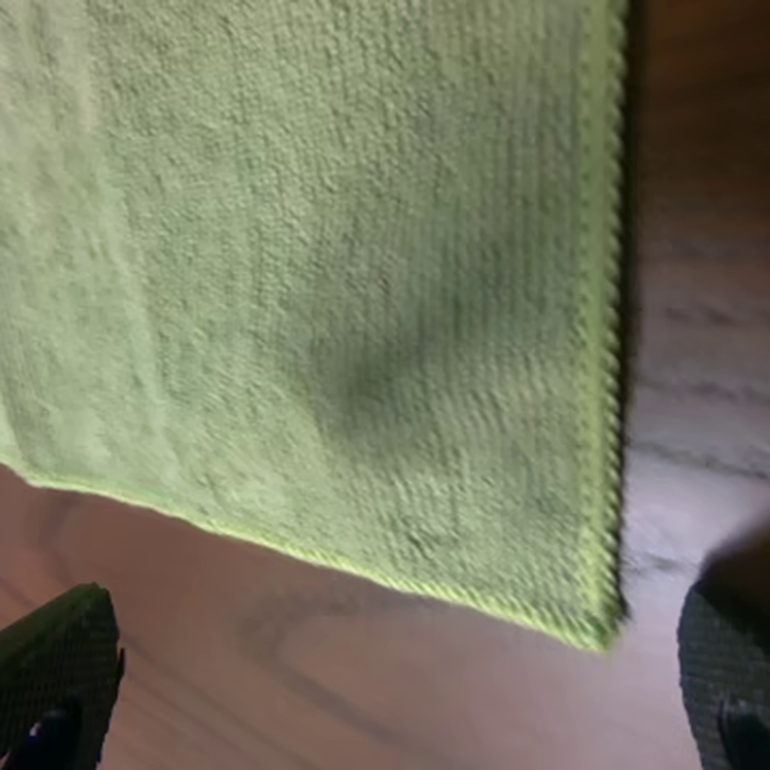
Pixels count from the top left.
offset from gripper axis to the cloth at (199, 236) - Left 3.6 centimetres; up 4.2 centimetres.
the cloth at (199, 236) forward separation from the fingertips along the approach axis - 5.7 centimetres.
